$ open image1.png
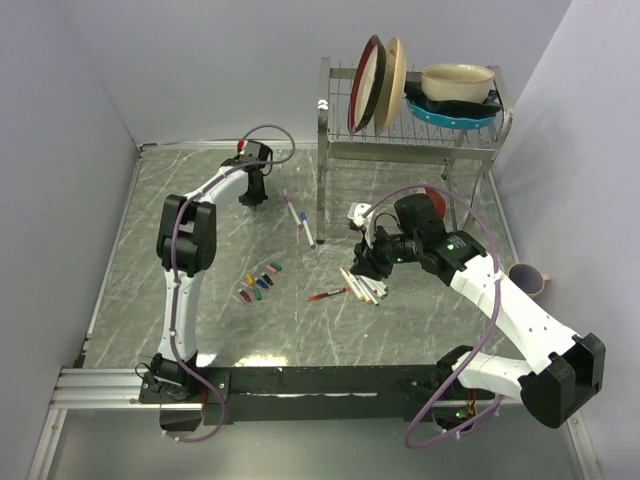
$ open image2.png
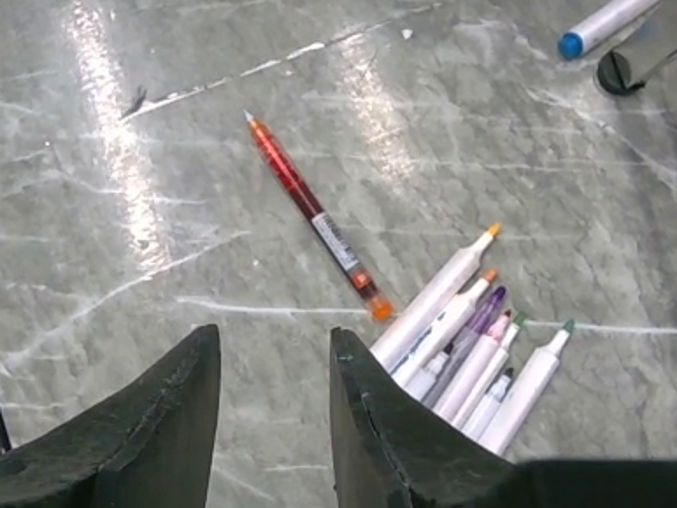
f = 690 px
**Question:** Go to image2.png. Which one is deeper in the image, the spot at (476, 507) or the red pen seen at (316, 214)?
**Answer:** the red pen seen at (316, 214)

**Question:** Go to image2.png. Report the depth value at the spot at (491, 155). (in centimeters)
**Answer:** 34.1 cm

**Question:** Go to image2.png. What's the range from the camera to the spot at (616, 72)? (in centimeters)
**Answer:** 33.8 cm

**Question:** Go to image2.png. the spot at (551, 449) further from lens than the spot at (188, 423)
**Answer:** yep

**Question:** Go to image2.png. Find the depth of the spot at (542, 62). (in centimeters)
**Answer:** 34.4 cm

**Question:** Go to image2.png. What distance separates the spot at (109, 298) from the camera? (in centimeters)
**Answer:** 33.8 cm

